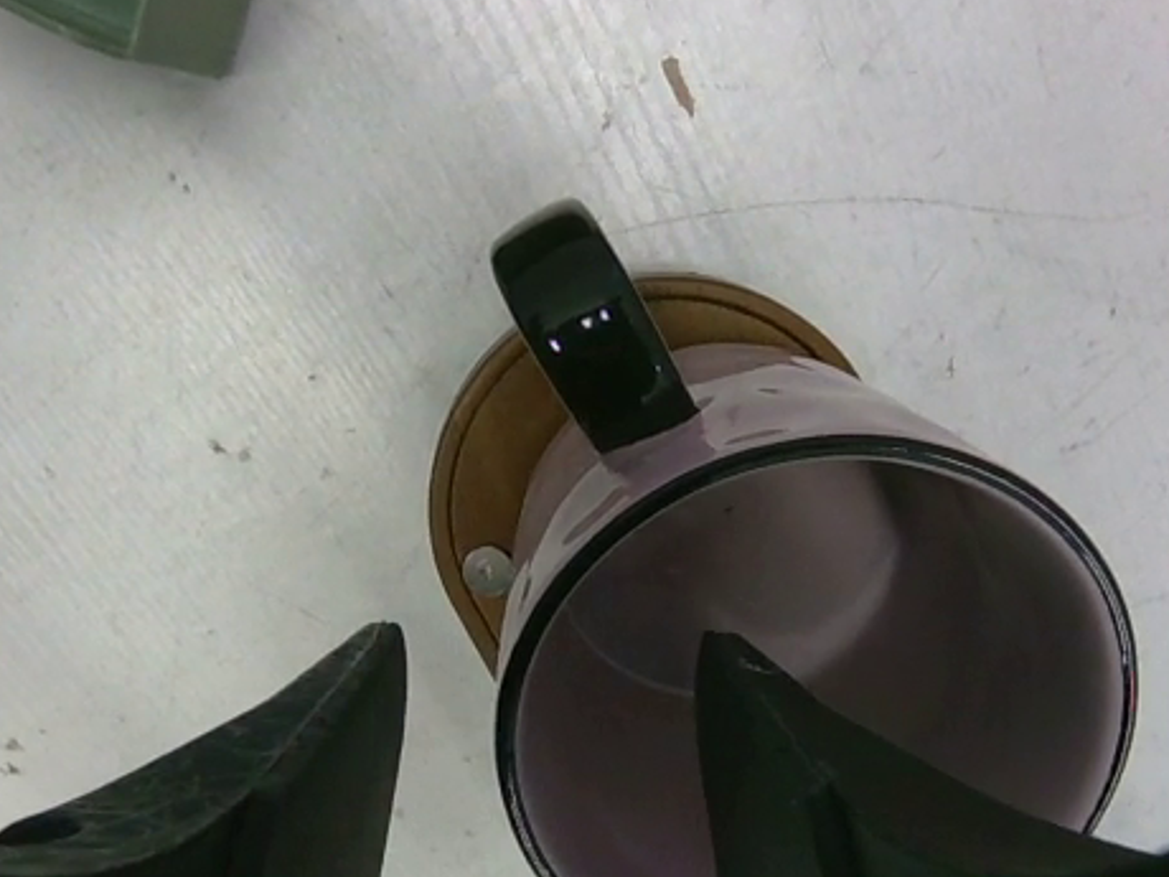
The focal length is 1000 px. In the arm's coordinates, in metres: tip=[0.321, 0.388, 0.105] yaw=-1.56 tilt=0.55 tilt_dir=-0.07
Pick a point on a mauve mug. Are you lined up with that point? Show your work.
Mauve mug: at (987, 578)
Spot straight below the gripper: (546, 651)
Offset right in the picture ≈ 0.074 m
Offset up in the picture ≈ 0.004 m
Picture right, in the arm's axes = (cos(yaw), sin(yaw)) = (cos(-1.56), sin(-1.56)) = (0.011, -1.000)
Picture up, in the arm's axes = (-sin(yaw), cos(yaw)) = (1.000, 0.011)
Move = offset right × picture right + offset up × picture up = 0.074 × (0.011, -1.000) + 0.004 × (1.000, 0.011) = (0.005, -0.074) m
Target = tip + move = (0.321, 0.388) + (0.005, -0.074) = (0.326, 0.314) m
Distance to move = √(0.005² + (-0.074)²) = 0.074 m
Lined up (within 0.02 m)? 0.074 ≥ 0.02, so no
